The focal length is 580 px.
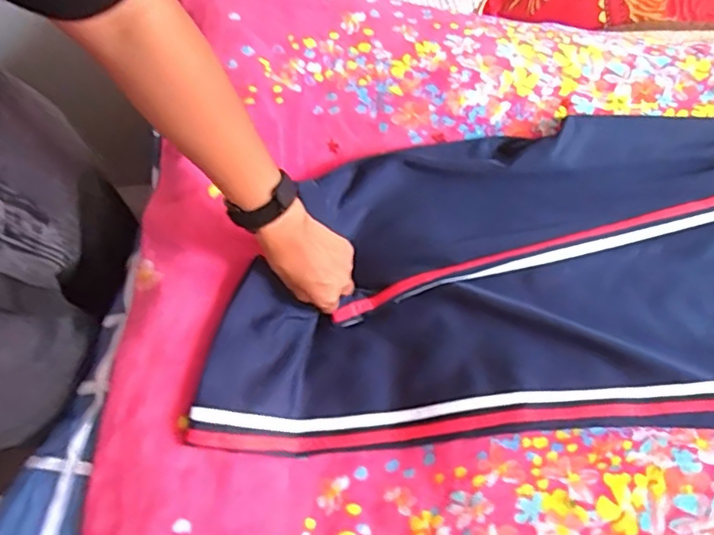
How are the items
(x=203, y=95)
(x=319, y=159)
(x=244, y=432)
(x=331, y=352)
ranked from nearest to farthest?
(x=203, y=95) < (x=244, y=432) < (x=331, y=352) < (x=319, y=159)

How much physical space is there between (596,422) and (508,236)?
0.241m

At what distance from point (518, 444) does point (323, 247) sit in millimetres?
280

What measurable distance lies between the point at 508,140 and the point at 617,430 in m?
0.366

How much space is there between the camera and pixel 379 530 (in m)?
0.574

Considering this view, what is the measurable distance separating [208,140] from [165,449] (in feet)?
0.934

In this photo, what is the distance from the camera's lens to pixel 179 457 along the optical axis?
1.882 ft

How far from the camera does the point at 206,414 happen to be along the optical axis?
571 millimetres

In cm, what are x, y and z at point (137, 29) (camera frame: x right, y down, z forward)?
(-13.6, -15.3, 41.0)

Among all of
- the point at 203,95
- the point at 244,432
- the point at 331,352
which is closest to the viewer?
the point at 203,95

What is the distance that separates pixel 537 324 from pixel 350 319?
0.210m

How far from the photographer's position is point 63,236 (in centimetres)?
62.9

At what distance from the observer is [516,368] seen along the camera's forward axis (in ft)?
1.960

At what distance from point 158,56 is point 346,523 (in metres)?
0.439

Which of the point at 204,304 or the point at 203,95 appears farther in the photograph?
the point at 204,304

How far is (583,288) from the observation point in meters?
0.627

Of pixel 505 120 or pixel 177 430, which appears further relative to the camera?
pixel 505 120

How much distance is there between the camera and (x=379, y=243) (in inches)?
27.42

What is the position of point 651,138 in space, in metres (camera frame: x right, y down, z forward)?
(0.373, -0.165, 0.687)

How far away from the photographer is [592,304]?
2.020 feet

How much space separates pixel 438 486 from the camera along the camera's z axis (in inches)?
22.63

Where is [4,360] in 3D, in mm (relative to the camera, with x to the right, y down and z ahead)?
(-299, 82, 584)

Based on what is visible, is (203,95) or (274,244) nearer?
(203,95)
